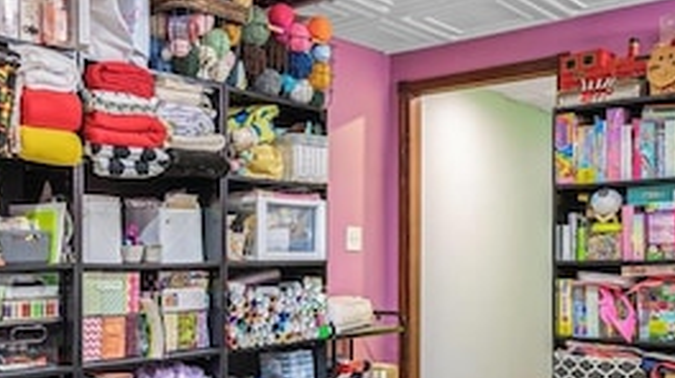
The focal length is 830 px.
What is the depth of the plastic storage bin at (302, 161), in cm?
393.8
